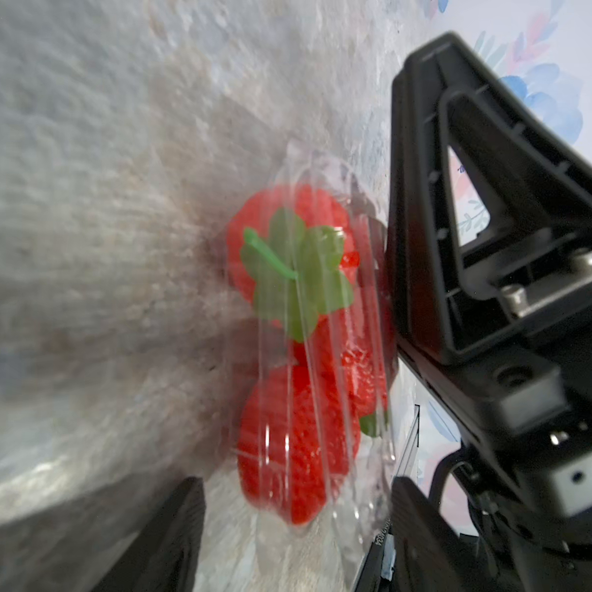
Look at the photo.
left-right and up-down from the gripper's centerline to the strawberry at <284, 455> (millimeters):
left: 4, then up: 10
